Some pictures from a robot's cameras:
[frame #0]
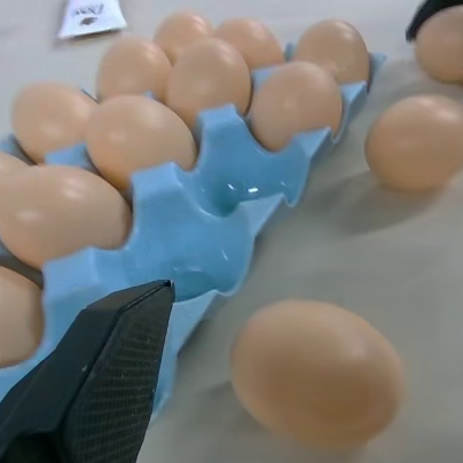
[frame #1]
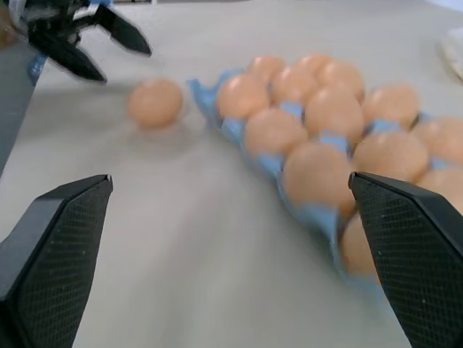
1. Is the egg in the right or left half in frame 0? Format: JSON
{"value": "right"}
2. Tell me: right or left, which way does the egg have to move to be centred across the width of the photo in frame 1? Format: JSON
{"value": "right"}
